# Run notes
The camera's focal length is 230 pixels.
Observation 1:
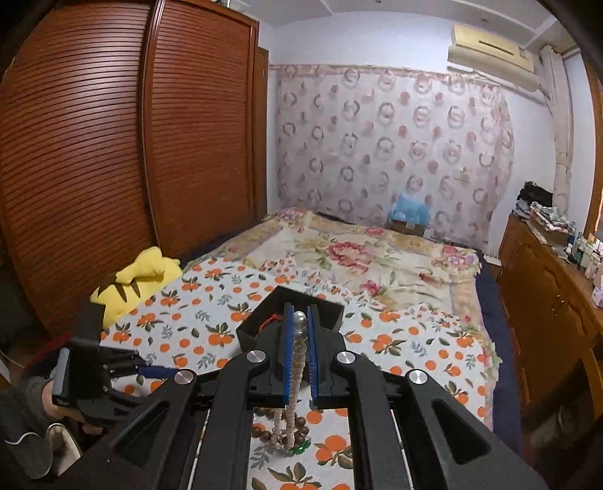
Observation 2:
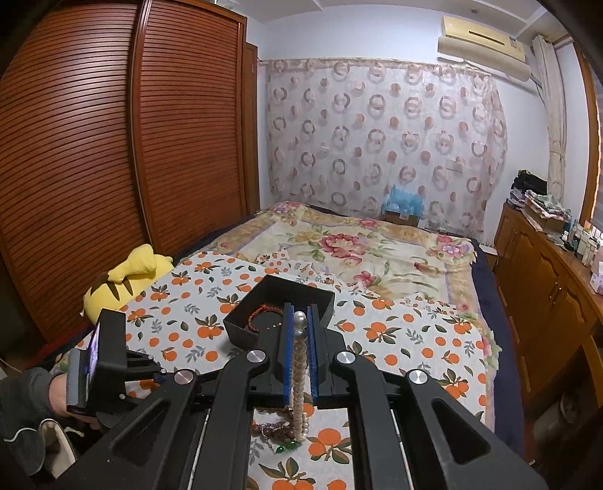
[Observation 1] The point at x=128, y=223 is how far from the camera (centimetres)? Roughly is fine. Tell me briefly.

About 79 cm.

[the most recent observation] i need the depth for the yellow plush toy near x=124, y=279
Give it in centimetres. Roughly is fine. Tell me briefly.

Looks like 62 cm.

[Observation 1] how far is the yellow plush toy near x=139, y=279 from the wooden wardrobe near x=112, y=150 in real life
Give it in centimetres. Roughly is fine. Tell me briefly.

Straight line: 52 cm.

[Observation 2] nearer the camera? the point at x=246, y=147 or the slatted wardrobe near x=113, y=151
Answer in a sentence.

The closer one is the slatted wardrobe near x=113, y=151.

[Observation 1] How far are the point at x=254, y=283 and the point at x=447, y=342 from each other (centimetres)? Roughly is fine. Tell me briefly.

About 42 cm, straight-line.

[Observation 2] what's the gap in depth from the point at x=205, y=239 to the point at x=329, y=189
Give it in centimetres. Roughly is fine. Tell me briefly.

Around 106 cm, I think.

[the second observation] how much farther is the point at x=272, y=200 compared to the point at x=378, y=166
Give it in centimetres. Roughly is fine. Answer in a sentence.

The point at x=272, y=200 sits 62 cm further back.

